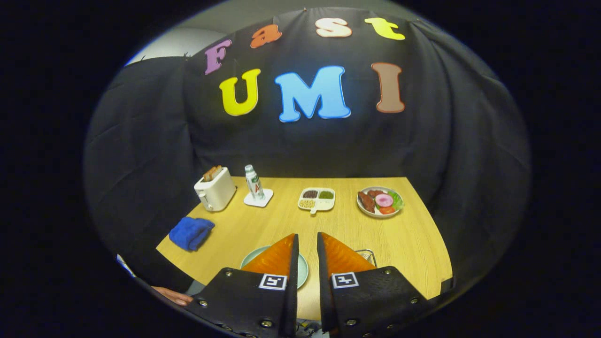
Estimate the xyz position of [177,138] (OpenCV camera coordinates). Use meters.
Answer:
(-1.075, -0.355, 0.936)

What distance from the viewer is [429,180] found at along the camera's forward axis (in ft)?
2.250

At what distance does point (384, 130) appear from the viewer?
0.650m

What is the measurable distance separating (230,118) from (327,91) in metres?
0.599

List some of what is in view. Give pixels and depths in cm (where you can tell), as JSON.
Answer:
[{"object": "wire cutlery holder", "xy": [368, 256]}, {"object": "wooden table", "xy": [413, 234], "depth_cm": 40.1}, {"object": "blue cloth", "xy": [191, 233], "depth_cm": 43.3}, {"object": "white toaster", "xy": [214, 190], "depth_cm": 62.2}, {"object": "divided dish", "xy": [317, 199], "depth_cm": 66.6}, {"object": "pale green plate", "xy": [251, 257]}]

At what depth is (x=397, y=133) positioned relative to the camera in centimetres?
63.7

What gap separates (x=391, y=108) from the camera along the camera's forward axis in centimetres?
58.4

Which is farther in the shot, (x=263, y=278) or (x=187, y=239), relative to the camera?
(x=187, y=239)

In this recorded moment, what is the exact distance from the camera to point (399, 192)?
64.3 centimetres

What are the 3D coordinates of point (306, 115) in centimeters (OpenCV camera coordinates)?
(1.1, -33.2, 69.8)

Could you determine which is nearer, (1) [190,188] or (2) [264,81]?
(2) [264,81]

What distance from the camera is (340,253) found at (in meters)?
0.100

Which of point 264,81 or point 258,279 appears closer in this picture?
point 258,279

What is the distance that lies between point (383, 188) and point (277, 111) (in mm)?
679

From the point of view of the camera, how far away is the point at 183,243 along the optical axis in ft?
1.250

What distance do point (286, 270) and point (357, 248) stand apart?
429 mm

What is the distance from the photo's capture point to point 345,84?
0.581 m

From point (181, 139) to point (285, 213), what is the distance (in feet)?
3.840
